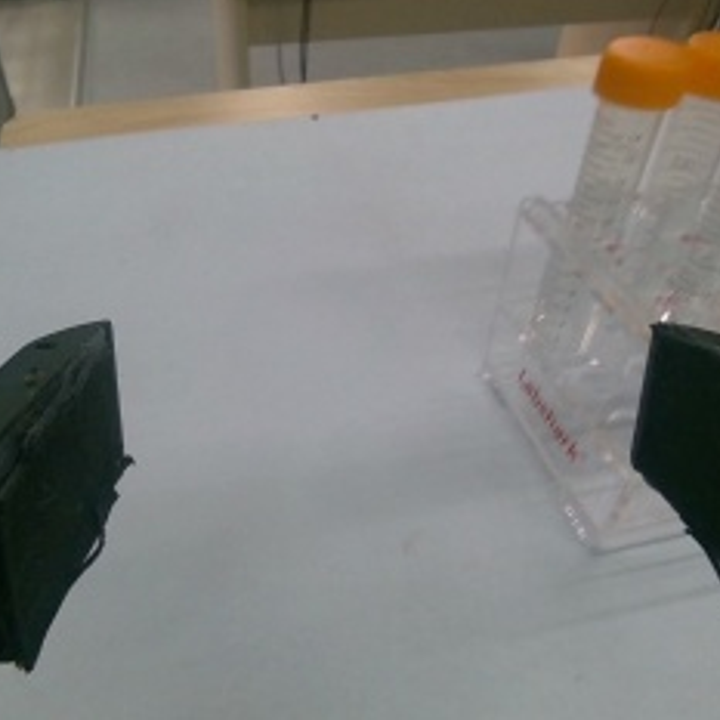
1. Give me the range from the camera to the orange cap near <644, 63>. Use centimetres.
15.8 centimetres
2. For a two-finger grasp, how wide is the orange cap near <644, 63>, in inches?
0.8 inches
